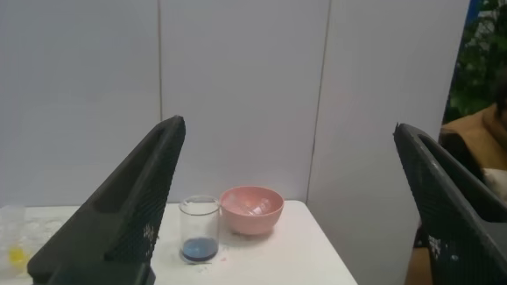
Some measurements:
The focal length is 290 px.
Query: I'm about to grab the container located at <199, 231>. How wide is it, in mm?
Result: 70 mm
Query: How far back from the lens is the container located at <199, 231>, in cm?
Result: That's 52.7 cm.
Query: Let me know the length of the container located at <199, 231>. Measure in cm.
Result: Best guess, 12.8 cm.
